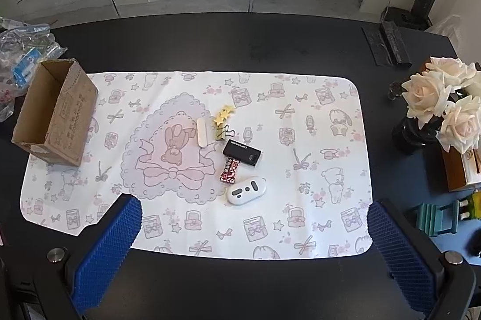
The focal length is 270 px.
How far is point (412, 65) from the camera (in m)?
0.647
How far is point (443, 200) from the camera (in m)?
0.487
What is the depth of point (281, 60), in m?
0.635
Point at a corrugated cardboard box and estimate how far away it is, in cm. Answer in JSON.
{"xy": [60, 101], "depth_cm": 42.9}
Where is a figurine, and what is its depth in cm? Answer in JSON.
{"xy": [479, 206], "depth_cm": 44.4}
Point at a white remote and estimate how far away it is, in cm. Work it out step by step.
Location: (251, 188)
Edges: (227, 198), (265, 183)
Apparent span = sqrt((265 - 227)^2 + (198 - 183)^2) = 41 px
Real span ≈ 7.6 cm
Distance from the camera = focal length * real span / apparent span = 270 * 7.6 / 41 = 50.0 cm
